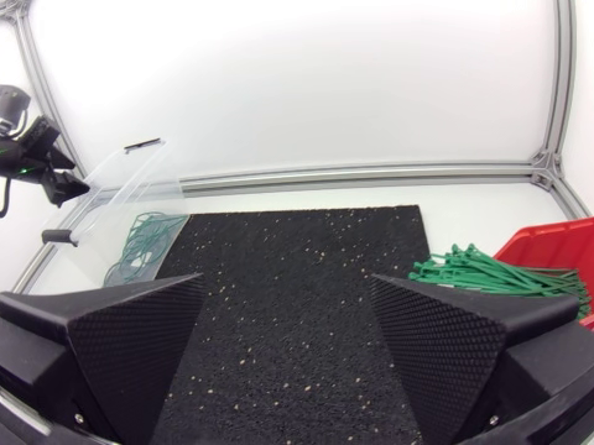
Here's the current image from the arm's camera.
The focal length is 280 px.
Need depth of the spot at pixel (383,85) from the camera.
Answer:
18.5 inches
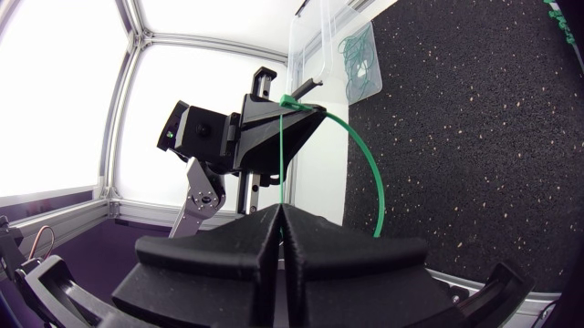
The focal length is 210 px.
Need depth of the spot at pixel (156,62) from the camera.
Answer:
28.0 inches
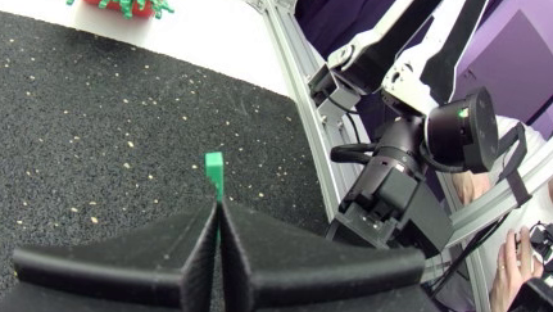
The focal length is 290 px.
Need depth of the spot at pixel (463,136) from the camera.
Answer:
8.6 inches
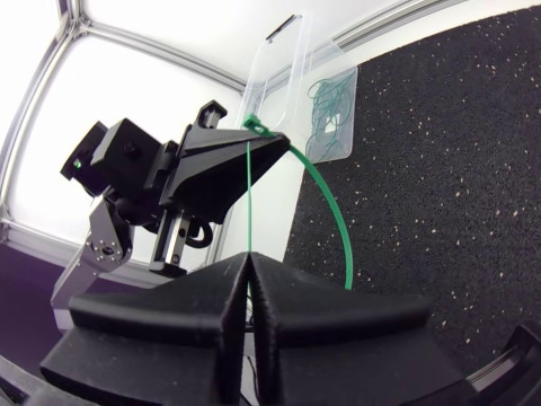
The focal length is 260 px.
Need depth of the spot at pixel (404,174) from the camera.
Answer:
14.0 inches
